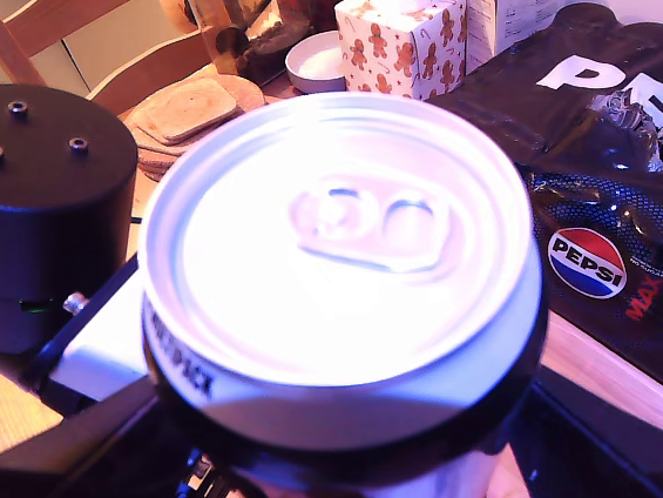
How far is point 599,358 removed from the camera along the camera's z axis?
1.349 ft

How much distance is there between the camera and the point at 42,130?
0.551 ft

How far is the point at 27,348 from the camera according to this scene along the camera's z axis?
0.193m

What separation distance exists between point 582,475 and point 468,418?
32 millimetres

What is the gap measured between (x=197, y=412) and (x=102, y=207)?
104 millimetres

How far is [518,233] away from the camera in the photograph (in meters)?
0.083

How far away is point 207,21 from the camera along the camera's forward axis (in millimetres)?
768

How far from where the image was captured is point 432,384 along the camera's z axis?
0.072 m

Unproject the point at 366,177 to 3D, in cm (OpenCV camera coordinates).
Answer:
(0.6, -1.2, 9.2)

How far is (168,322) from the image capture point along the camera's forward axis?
7.5cm

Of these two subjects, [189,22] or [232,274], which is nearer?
[232,274]

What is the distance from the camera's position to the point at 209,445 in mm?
79

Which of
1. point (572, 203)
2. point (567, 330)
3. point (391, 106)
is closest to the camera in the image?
point (391, 106)

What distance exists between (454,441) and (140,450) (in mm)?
57

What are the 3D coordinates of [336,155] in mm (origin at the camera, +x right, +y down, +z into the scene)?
(1, -17, 95)

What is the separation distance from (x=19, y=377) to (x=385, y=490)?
178mm

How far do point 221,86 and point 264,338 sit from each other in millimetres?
663

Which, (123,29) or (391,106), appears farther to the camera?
(123,29)

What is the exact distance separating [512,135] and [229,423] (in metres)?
0.395

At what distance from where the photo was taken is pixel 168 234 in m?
0.087

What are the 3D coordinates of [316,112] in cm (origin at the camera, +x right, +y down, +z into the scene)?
(-0.3, -2.6, 10.1)

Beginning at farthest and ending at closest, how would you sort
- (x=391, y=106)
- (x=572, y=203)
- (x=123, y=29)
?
1. (x=123, y=29)
2. (x=572, y=203)
3. (x=391, y=106)
